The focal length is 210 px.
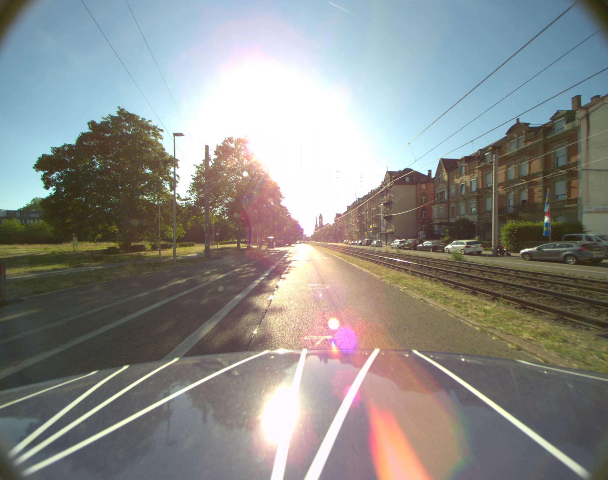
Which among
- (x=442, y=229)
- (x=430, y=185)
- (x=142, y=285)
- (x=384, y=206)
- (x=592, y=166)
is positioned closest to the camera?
(x=142, y=285)

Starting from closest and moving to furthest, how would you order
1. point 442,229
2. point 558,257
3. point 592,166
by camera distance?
point 558,257, point 592,166, point 442,229

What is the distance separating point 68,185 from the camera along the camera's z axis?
799 inches

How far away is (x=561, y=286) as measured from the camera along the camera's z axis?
652cm

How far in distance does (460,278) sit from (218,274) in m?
10.9

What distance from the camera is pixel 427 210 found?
169 ft

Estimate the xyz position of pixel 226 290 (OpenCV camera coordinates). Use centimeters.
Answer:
(-279, 169, 759)

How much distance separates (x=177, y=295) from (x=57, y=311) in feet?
8.54

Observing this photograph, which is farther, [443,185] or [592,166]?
[443,185]

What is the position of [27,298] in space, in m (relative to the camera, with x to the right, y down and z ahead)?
(-7.79, 1.58, 5.99)

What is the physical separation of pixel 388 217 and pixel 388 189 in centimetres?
740

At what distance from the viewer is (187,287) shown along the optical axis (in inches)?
318

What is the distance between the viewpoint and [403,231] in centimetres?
5172

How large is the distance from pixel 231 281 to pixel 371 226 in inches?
2417

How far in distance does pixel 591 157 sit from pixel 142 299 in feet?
127

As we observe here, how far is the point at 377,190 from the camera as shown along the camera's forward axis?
64.4 m

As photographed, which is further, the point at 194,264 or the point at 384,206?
the point at 384,206

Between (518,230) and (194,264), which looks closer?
(194,264)

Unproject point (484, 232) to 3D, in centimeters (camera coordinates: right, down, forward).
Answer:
(2812, -160, 3342)

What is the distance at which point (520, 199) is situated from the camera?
90.2 feet

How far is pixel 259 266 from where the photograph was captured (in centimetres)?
1399

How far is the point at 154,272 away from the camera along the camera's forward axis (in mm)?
10887

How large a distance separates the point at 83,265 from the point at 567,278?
23.8m
